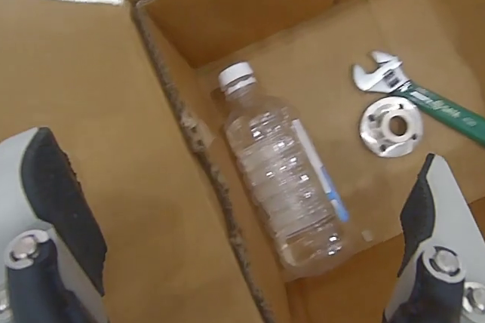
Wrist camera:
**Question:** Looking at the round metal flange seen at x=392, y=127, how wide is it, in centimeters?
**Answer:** Maybe 5.7 cm.

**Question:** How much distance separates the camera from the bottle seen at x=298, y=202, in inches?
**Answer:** 11.0 in from the camera.

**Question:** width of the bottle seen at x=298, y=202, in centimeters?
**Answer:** About 6.0 cm.

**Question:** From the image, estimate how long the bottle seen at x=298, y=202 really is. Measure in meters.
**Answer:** Estimated 0.181 m.

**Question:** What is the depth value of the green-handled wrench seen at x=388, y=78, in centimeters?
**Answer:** The depth is 33.6 cm.

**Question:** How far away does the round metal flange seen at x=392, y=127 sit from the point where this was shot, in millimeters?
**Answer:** The round metal flange seen at x=392, y=127 sits about 338 mm away.

